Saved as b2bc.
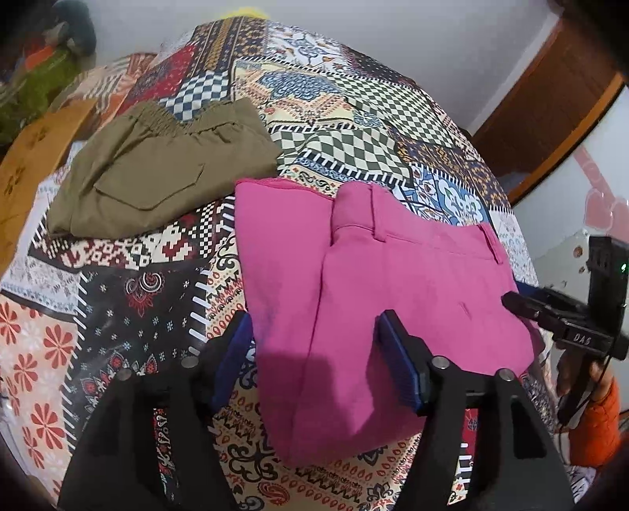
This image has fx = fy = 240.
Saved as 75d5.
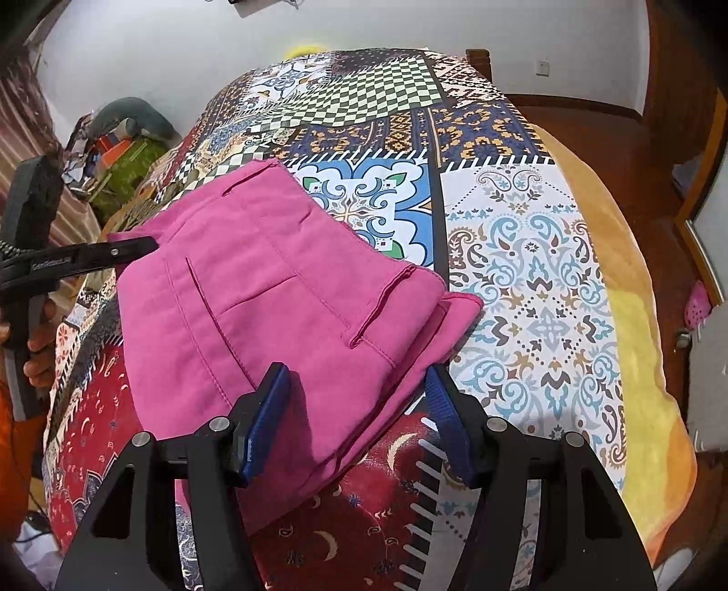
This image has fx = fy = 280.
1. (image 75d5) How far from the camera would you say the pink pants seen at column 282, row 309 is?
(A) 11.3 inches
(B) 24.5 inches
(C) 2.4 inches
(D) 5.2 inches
D
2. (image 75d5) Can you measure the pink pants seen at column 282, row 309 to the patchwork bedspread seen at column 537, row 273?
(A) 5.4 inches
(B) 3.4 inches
A
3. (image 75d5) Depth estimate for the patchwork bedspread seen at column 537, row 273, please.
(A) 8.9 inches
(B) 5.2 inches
B
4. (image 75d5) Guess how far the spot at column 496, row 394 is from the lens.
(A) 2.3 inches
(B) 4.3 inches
B
